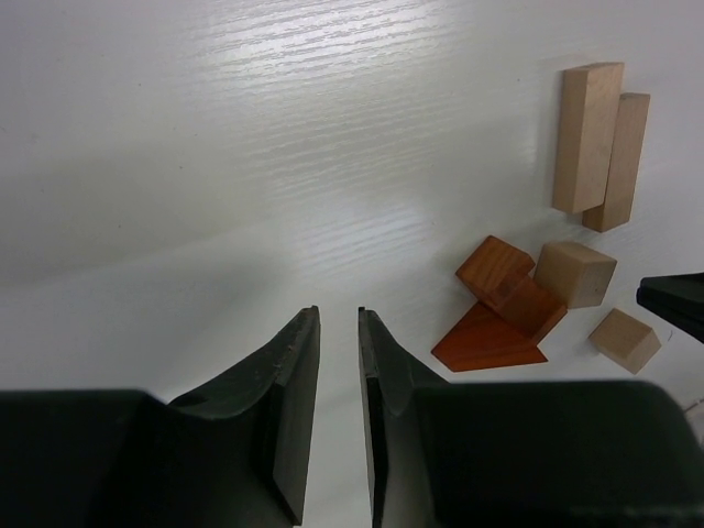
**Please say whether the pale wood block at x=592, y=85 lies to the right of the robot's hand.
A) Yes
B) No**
A

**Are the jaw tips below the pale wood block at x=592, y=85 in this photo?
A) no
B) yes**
B

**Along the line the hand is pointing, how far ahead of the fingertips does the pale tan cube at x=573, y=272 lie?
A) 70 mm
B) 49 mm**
A

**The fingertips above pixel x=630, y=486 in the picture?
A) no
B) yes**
B

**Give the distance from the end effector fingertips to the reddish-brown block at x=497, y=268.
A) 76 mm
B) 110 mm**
B

